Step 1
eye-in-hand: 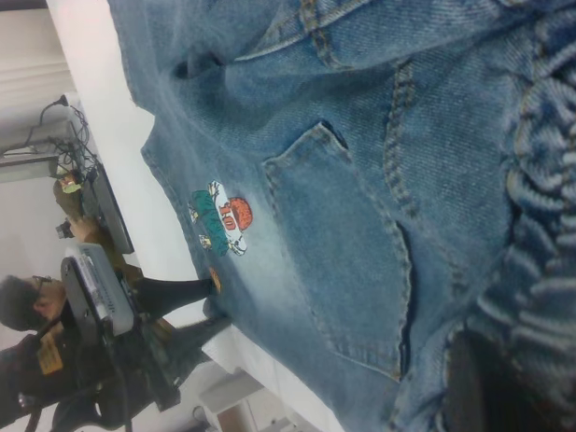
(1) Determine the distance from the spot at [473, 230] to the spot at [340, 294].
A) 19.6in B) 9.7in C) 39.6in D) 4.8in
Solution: D
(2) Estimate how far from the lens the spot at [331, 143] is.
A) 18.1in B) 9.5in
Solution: B
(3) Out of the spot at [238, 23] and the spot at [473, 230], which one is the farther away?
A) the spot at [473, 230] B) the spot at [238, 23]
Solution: B
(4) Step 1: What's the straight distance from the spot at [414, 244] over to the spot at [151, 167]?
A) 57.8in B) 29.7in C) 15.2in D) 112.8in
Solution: C
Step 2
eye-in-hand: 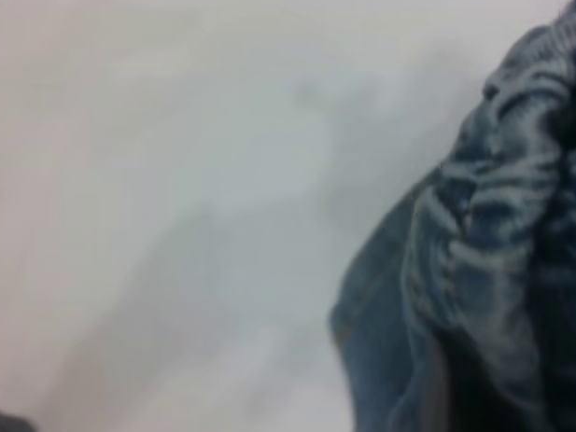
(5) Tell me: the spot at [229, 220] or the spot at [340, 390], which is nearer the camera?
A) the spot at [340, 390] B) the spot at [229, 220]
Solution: A
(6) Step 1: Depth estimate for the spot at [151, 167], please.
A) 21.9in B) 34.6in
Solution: A
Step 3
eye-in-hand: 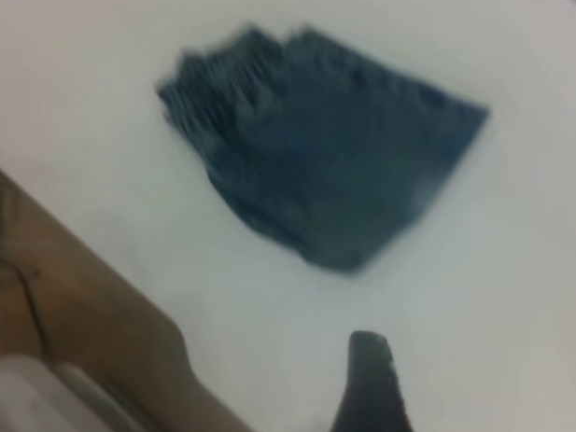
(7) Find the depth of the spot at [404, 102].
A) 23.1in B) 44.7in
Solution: A
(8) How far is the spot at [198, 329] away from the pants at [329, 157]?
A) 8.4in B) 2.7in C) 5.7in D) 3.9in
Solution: A
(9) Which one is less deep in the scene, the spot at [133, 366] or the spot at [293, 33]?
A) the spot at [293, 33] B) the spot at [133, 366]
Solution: B
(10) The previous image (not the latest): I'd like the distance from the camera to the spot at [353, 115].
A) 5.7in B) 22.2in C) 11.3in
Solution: C
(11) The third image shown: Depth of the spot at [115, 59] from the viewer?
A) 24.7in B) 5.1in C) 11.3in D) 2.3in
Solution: A
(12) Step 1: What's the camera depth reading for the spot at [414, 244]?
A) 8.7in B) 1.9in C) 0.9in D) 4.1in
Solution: A
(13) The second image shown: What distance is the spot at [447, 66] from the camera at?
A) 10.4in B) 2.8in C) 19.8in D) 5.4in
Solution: A
